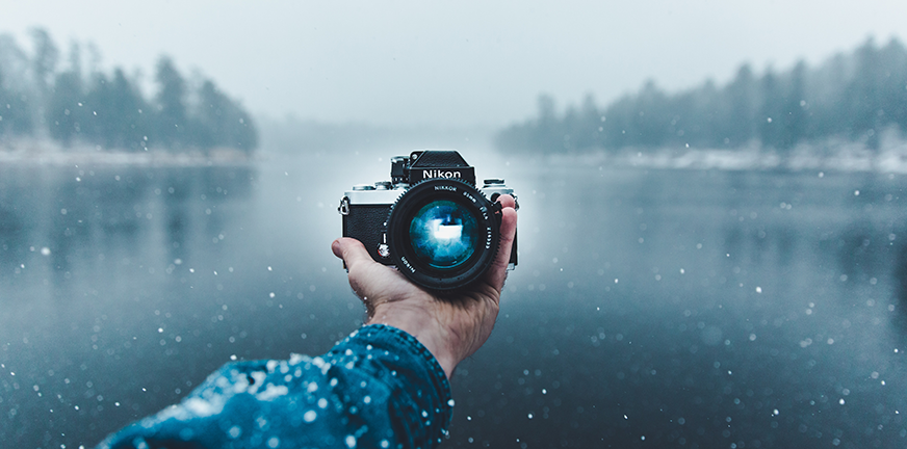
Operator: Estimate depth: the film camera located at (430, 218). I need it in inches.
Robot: 17.2
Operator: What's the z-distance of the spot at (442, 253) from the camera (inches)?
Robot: 17.2
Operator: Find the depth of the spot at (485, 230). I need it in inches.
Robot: 16.5
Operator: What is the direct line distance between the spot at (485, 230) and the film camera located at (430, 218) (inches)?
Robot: 2.0
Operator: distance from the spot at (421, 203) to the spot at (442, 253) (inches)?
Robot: 1.8
